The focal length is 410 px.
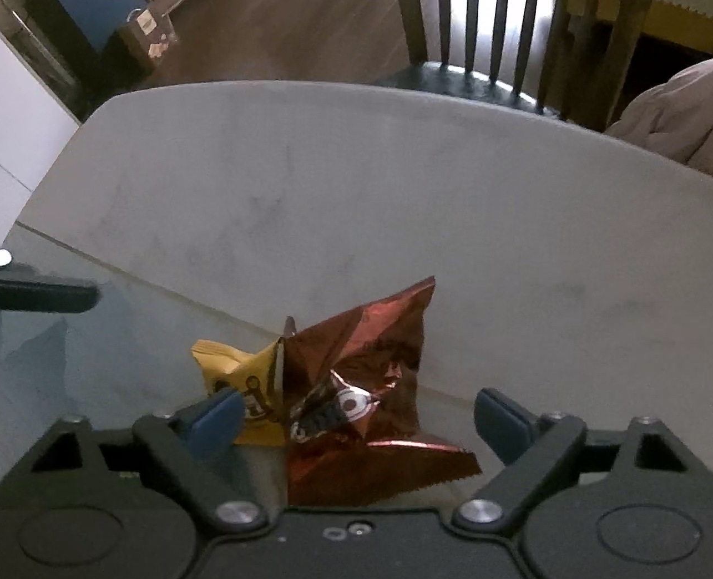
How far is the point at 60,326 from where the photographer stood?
28.0 centimetres

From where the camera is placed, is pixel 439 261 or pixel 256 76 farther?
pixel 256 76

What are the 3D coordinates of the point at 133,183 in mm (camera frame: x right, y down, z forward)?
(-198, -95, 320)

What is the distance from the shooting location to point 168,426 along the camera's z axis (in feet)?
0.283

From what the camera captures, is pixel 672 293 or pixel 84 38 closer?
pixel 672 293

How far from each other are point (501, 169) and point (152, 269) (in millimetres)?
253

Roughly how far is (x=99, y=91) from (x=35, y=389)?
1997mm

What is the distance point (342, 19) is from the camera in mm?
1595

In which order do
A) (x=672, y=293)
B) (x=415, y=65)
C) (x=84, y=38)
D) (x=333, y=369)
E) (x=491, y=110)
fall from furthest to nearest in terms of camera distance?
(x=84, y=38) → (x=415, y=65) → (x=491, y=110) → (x=672, y=293) → (x=333, y=369)

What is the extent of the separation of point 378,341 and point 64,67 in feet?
6.951

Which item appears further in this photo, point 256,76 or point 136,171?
point 256,76

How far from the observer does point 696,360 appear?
174mm

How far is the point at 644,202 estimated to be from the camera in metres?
0.215

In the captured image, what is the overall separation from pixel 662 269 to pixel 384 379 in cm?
18.7

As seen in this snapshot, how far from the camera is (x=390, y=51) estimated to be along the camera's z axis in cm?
142.6

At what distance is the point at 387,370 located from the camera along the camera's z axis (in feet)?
0.486

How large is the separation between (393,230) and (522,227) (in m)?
0.078

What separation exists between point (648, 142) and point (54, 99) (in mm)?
2117

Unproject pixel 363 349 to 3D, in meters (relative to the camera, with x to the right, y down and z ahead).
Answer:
(0.002, 0.022, 0.150)

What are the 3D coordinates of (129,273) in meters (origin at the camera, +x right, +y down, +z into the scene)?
(-0.173, -0.014, 0.280)

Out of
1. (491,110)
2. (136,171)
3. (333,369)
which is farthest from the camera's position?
(136,171)

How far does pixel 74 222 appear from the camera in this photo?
1.063 feet

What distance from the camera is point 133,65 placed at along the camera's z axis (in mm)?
1640
